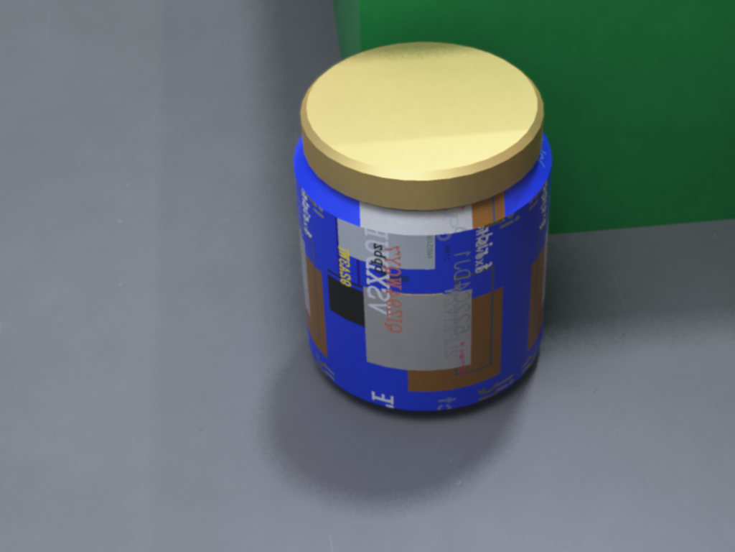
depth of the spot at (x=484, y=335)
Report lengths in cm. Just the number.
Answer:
48.0
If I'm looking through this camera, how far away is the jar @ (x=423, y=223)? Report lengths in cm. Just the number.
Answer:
44.8
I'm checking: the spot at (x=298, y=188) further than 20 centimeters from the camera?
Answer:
Yep
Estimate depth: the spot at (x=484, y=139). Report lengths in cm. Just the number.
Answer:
45.0
